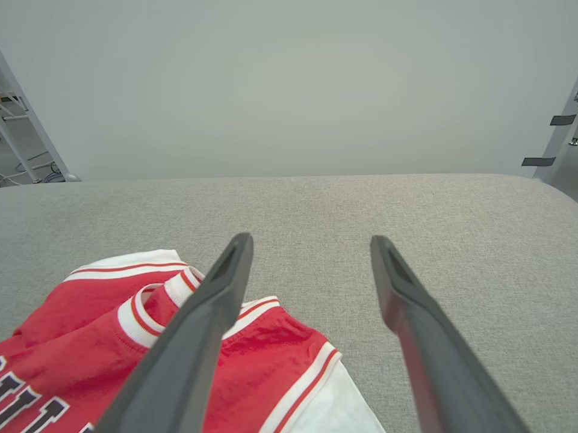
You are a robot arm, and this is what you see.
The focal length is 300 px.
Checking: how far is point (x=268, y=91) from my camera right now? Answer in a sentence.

Point (x=268, y=91) appears at a camera distance of 606 mm.

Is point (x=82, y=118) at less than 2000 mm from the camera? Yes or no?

Yes

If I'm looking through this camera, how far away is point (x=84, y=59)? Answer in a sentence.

The estimated depth of point (x=84, y=59) from the camera is 614 mm.

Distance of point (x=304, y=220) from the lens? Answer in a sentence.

From the viewpoint of this photo, point (x=304, y=220) is 371 mm away.

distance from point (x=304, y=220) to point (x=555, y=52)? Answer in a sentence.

In the real scene, point (x=304, y=220) and point (x=555, y=52) are separated by 563 mm, point to point.

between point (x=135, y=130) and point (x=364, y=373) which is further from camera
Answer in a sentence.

From the camera's viewpoint, the farther of point (x=135, y=130) and point (x=364, y=373) is point (x=135, y=130).

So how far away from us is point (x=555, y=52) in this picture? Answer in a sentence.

Point (x=555, y=52) sits 489 mm from the camera.

